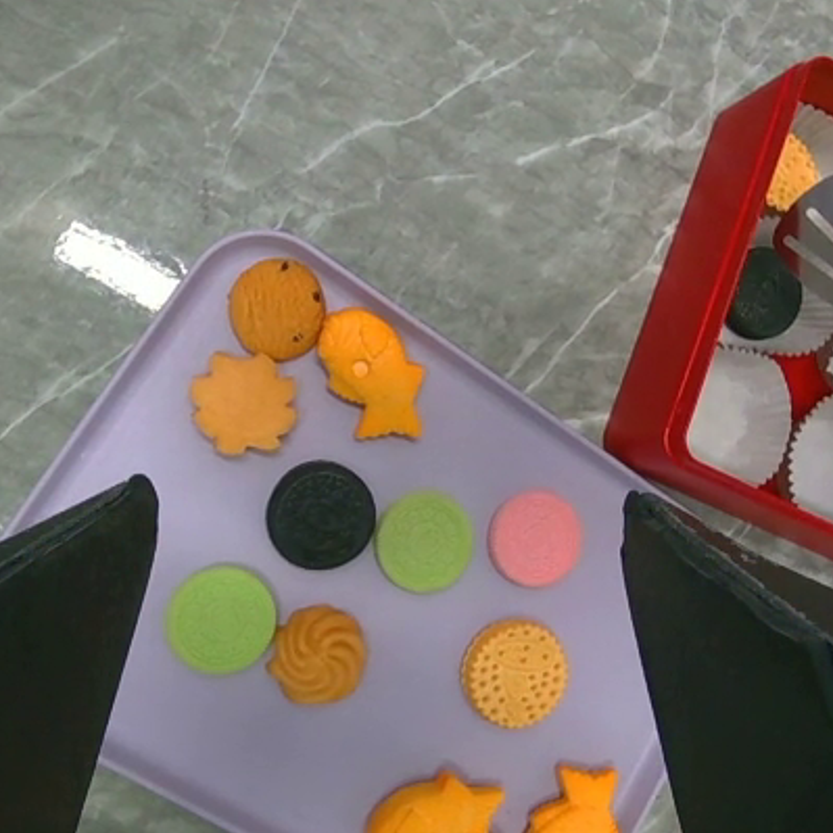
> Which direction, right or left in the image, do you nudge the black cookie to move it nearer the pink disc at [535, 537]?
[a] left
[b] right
a
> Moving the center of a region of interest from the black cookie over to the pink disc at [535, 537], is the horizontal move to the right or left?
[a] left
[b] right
a
